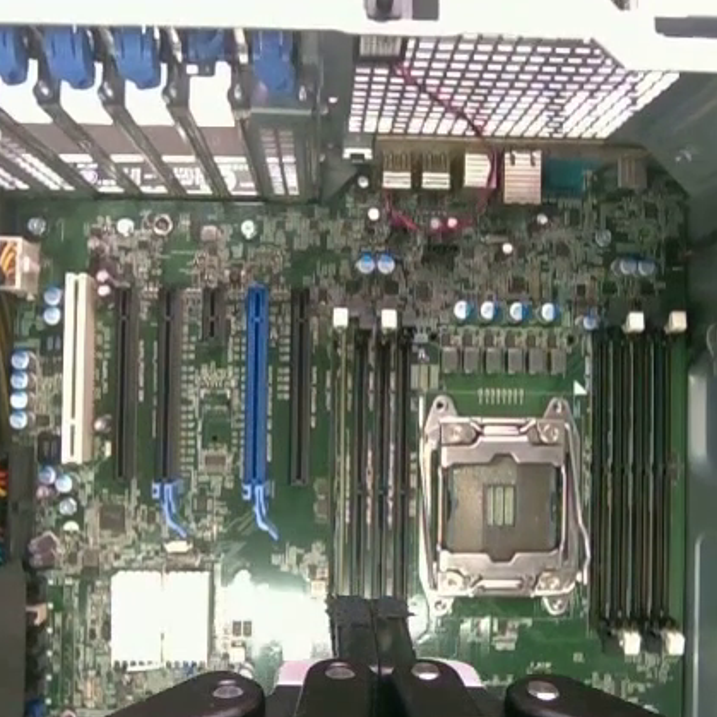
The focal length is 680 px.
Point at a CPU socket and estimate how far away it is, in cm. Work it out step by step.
Location: (502, 521)
Edge pixels: (504, 418), (504, 594)
Apparent size = 594 - 418 = 176 px
True size ≈ 8.4 cm
Depth = focal length × true size / apparent size = 680 × 8.4 / 176 = 32.5 cm
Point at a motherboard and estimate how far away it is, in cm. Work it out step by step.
Location: (377, 392)
Edge pixels: (39, 455), (684, 441)
Apparent size = √((684 - 39)² + (455 - 441)²) = 645 px
True size ≈ 31.2 cm
Depth = focal length × true size / apparent size = 680 × 31.2 / 645 = 32.9 cm
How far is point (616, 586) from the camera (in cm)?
32.5
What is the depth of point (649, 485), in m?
0.327
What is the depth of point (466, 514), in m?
0.324
